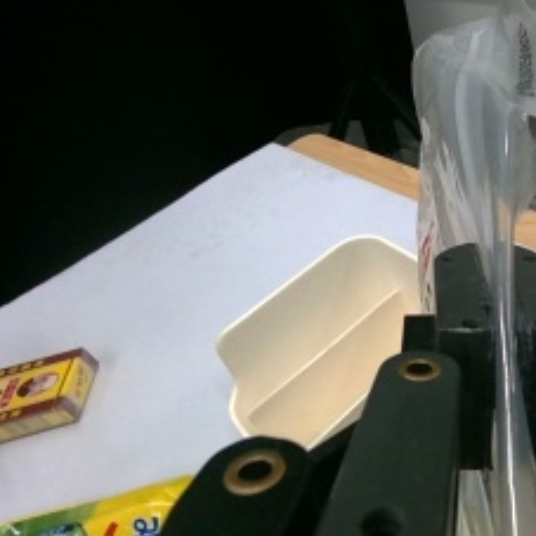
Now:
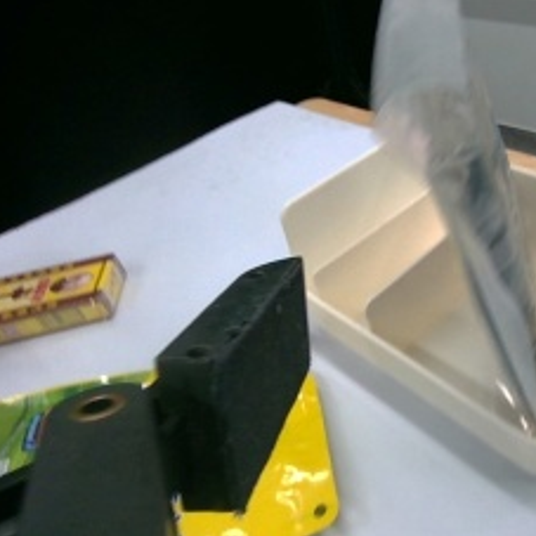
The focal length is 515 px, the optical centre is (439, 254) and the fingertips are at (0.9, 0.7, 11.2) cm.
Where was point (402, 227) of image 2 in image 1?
[362, 339]
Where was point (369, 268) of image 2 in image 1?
[317, 397]
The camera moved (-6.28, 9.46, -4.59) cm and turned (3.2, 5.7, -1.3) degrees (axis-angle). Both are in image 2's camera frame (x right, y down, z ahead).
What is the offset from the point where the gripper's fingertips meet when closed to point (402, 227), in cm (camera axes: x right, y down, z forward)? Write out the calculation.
Same point in image 1: (362, 339)
Lens distortion: small
With the camera's turn undone = (362, 339) rotated by (-3.2, -5.7, 1.3) degrees = (305, 369)
Shift in y = 369 - 227 = 142 px
Pixels from centre = 369 - 254 = 115 px
Depth = (focal length × move down - pixels from centre × move ahead) / shift = (515 × 9.46 - 115 × (-4.59)) / 142 = (4871.9 - (-527.85)) / 142 = 5399.75 / 142 = 38.0 cm
Right of the camera = (x - centre x) × depth / focal length = (402 - 439) × 38.0 / 515 = -2.7 cm
Down from the camera = (y - centre y) × depth / focal length = (227 - 254) × 38.0 / 515 = -2.0 cm
From the fingertips = (right, down, depth) - fingertips = (-2.7, -2.0, 38.0) - (0.9, 0.7, 11.2) = (-3.6, -2.7, 26.8) cm
Between the fingers? no
